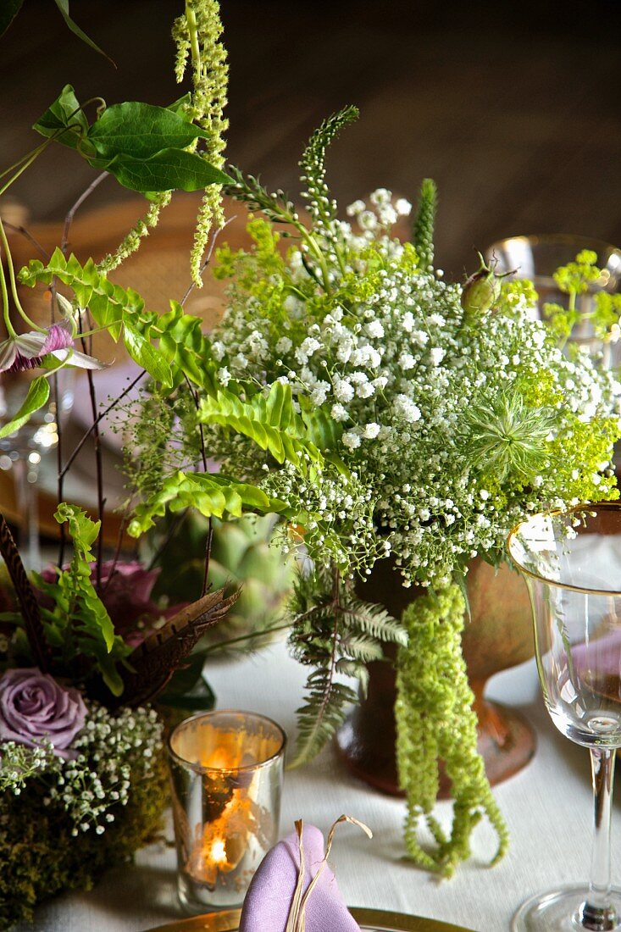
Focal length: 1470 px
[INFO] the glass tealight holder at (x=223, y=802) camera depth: 31.9 in
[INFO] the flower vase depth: 35.9 in
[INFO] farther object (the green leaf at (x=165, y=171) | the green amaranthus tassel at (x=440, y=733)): the green amaranthus tassel
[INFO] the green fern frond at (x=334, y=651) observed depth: 33.5 in
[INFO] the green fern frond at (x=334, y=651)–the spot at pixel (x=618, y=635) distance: 6.8 in
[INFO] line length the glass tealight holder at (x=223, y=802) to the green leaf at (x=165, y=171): 13.5 in
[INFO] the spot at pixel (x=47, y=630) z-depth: 33.6 in
